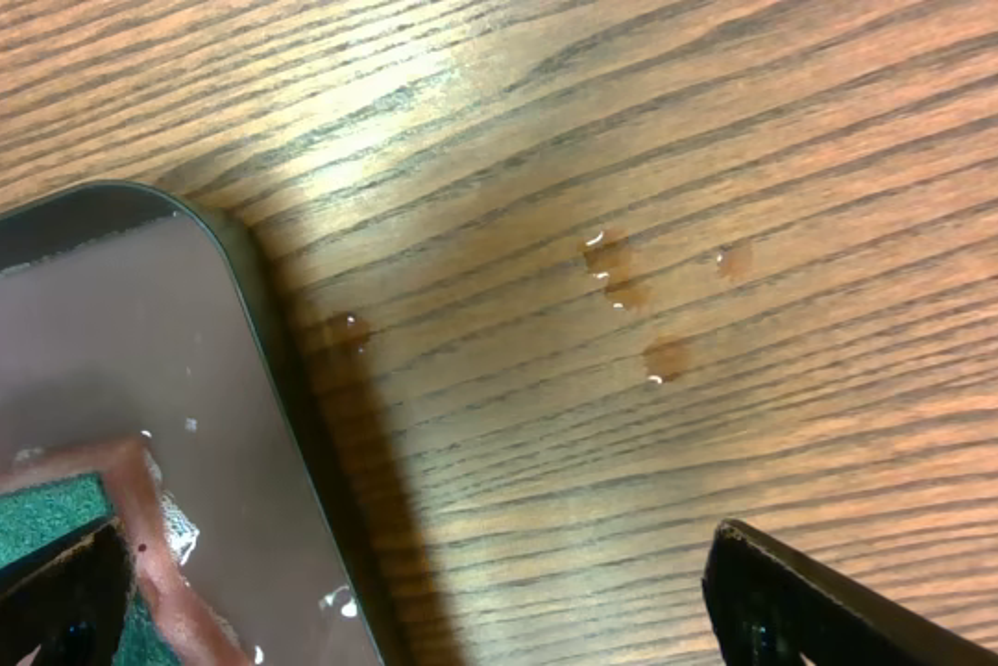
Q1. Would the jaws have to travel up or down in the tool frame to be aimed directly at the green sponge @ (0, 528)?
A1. Down

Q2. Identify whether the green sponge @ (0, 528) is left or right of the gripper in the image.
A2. Left

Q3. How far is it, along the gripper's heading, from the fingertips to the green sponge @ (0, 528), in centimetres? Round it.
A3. Approx. 6 cm

